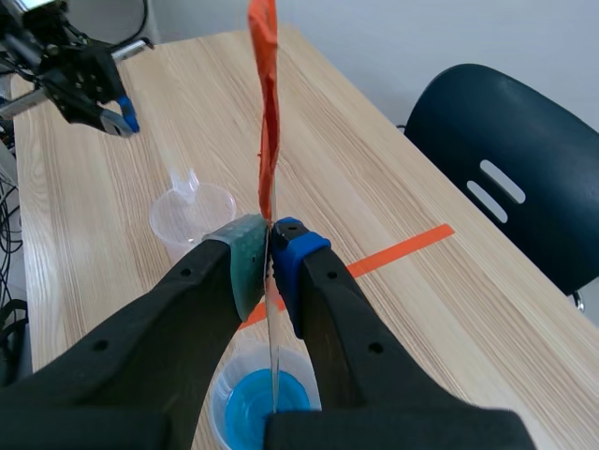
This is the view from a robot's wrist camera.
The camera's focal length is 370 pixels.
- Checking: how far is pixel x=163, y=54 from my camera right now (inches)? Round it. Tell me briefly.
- Pixel x=163, y=54 is at a depth of 30 inches.
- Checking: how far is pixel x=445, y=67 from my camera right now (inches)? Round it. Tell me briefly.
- Pixel x=445, y=67 is at a depth of 36 inches.
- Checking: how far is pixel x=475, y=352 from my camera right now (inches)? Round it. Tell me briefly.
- Pixel x=475, y=352 is at a depth of 16 inches.
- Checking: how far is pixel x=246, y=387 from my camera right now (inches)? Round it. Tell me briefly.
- Pixel x=246, y=387 is at a depth of 14 inches.
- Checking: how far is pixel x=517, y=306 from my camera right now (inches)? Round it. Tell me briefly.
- Pixel x=517, y=306 is at a depth of 18 inches.
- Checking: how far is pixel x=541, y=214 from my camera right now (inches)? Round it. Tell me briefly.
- Pixel x=541, y=214 is at a depth of 23 inches.
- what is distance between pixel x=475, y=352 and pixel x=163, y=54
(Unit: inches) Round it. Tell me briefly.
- The distance of pixel x=475, y=352 from pixel x=163, y=54 is about 31 inches.
